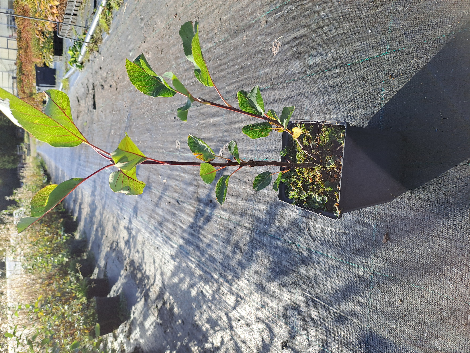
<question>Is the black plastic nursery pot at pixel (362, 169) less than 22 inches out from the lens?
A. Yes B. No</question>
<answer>A</answer>
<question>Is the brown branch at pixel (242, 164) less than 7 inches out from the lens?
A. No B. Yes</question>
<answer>A</answer>
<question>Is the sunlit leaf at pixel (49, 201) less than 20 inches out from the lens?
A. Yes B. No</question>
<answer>A</answer>
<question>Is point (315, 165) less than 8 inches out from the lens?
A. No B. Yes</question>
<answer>A</answer>
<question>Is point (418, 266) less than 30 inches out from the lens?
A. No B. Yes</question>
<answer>B</answer>
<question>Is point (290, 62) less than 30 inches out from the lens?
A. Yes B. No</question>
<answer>A</answer>
